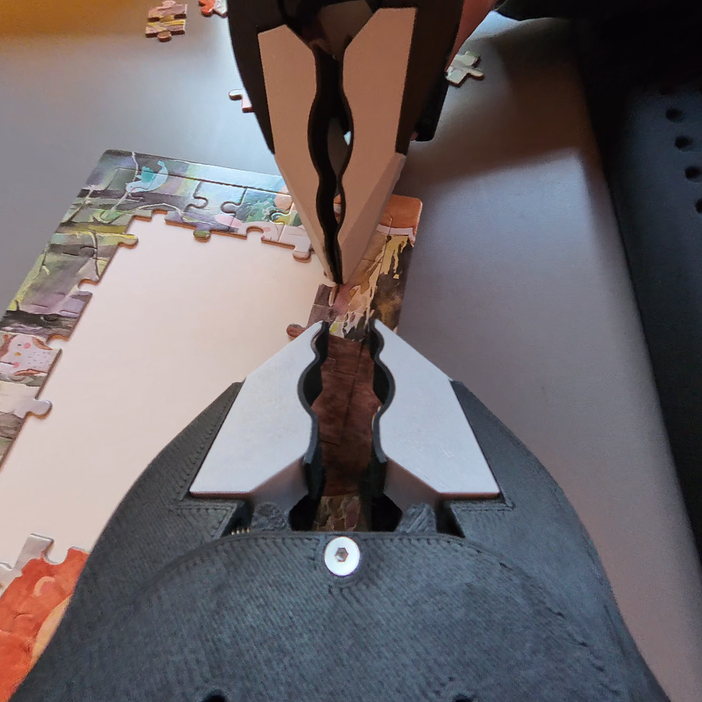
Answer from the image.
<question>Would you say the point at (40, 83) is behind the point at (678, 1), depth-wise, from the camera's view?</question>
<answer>yes</answer>
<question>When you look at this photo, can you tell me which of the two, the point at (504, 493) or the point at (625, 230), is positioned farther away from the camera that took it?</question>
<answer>the point at (625, 230)</answer>
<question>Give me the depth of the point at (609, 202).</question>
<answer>0.179 metres</answer>
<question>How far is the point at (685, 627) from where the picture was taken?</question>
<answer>0.118 metres</answer>
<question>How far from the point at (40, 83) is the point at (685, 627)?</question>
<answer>0.494 metres</answer>
